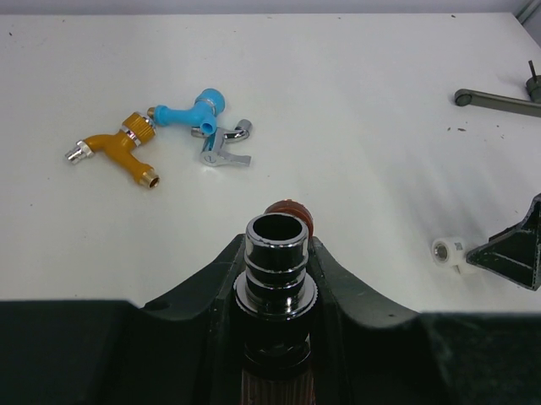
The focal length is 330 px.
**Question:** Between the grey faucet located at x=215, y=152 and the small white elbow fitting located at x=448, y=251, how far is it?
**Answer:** Best guess: 33.2 cm.

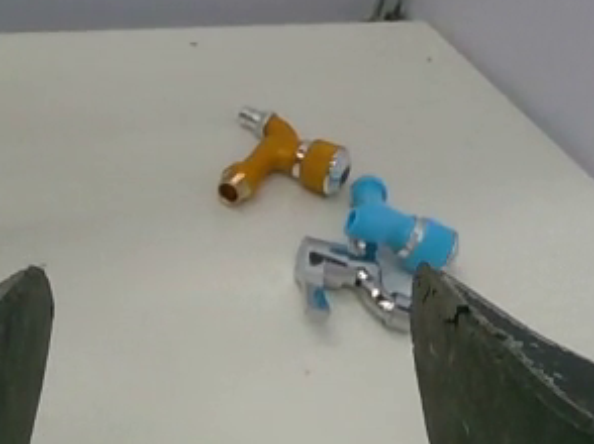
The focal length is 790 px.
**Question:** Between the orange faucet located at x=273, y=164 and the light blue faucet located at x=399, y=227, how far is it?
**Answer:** Best guess: 11.6 cm.

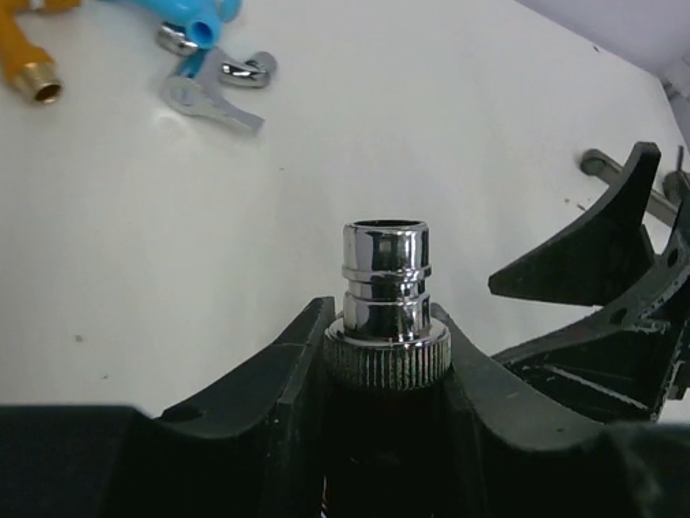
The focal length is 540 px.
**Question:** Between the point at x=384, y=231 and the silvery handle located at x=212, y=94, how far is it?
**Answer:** Best guess: 29.2 cm.

